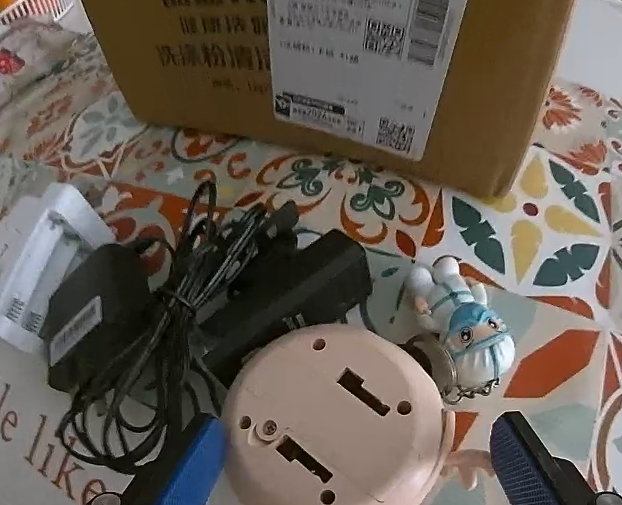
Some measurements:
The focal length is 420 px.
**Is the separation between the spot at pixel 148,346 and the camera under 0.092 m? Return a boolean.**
false

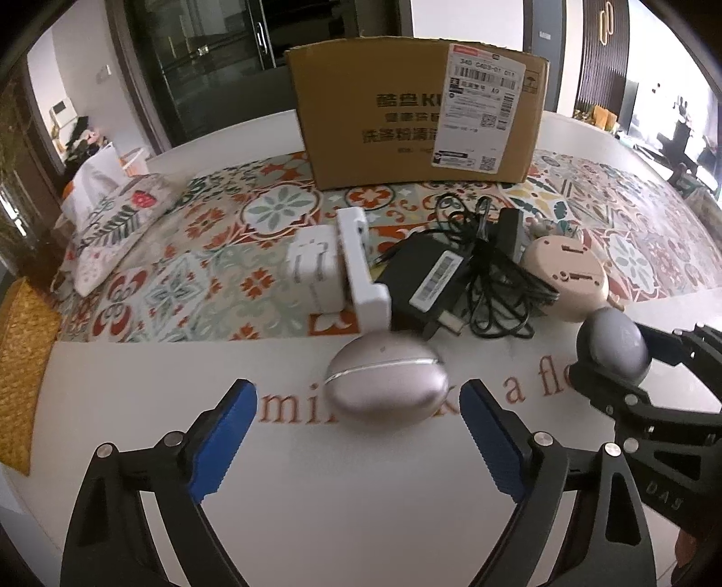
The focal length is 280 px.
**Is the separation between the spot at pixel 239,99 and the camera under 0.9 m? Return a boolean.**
false

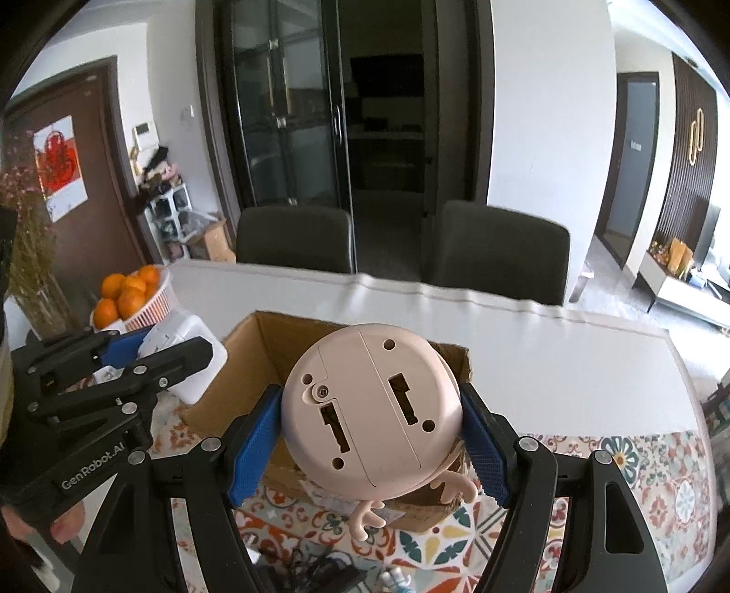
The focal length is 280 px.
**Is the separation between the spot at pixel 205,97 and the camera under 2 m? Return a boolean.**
true

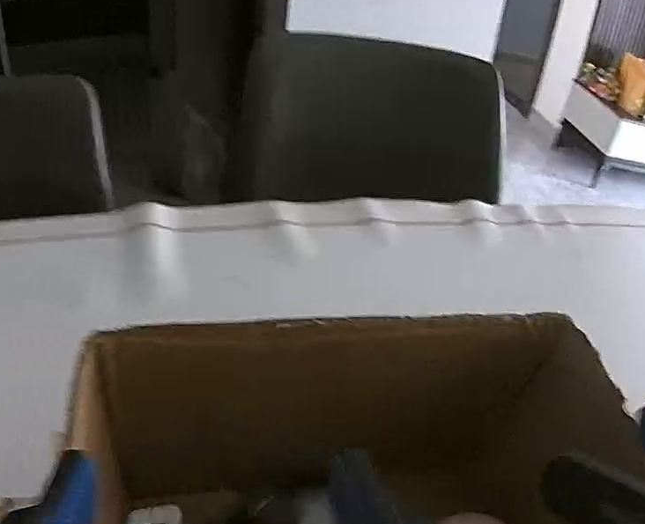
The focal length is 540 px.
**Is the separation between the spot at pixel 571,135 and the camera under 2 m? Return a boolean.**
false

